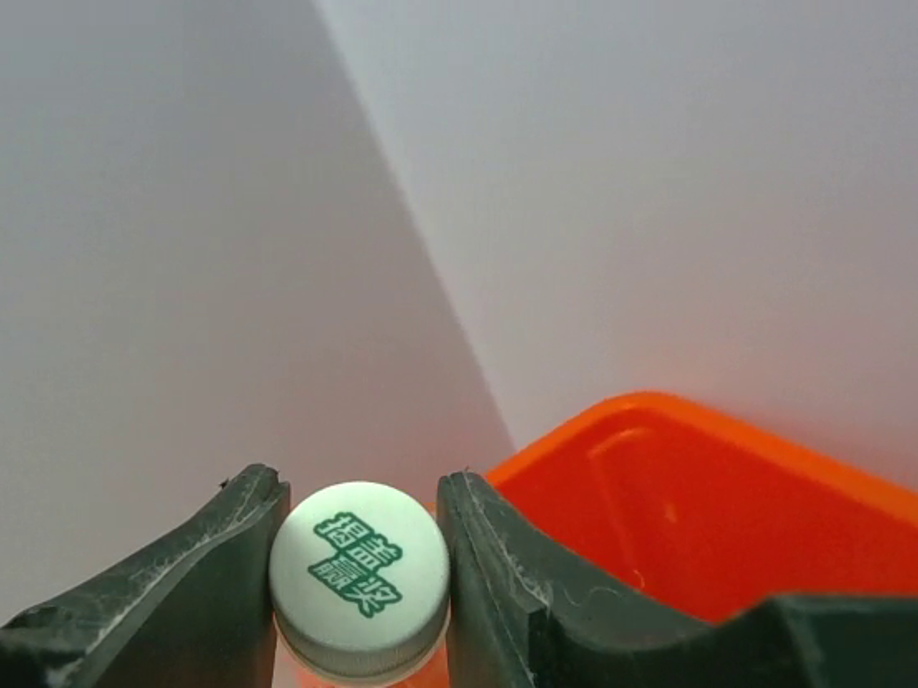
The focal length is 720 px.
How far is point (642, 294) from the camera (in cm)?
44.6
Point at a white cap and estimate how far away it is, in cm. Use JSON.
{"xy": [358, 557], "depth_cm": 11.3}
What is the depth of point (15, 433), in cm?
47.6
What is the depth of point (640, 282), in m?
0.442
